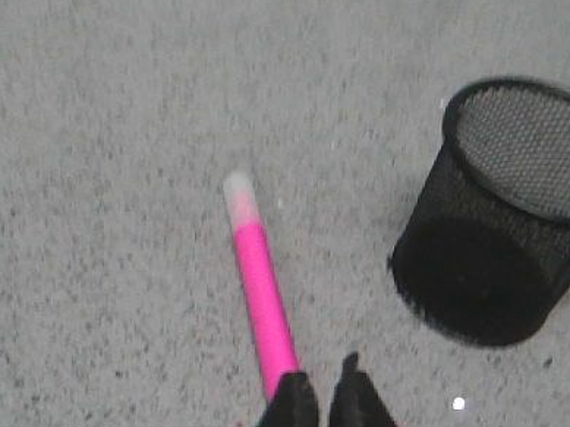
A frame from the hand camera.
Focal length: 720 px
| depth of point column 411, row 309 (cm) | 34 |
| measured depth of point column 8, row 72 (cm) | 41 |
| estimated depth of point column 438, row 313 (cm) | 33 |
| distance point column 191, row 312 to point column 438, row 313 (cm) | 11 |
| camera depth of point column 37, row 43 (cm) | 43 |
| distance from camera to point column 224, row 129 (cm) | 41 |
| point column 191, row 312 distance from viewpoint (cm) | 32 |
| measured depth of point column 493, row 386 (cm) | 32 |
